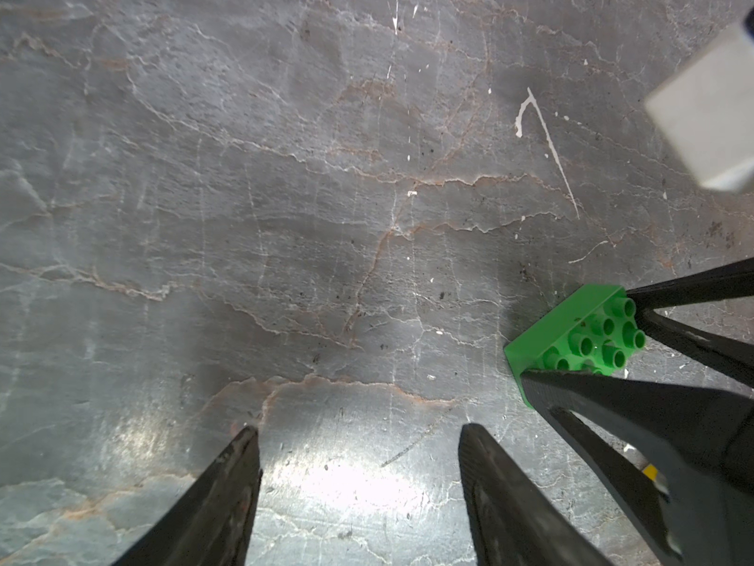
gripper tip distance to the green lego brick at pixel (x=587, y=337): 11.8 cm
